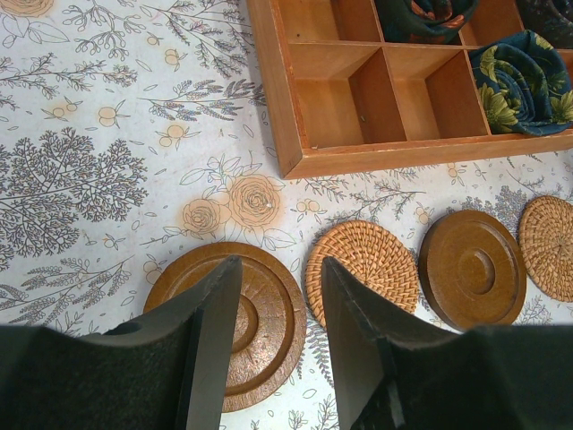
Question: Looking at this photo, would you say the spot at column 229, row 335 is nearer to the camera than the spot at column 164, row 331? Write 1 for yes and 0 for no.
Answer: 0

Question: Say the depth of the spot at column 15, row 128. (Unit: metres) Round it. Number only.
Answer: 0.23

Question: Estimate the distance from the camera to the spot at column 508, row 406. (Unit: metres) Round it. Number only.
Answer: 0.03

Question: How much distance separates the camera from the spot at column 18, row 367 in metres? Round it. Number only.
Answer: 0.03

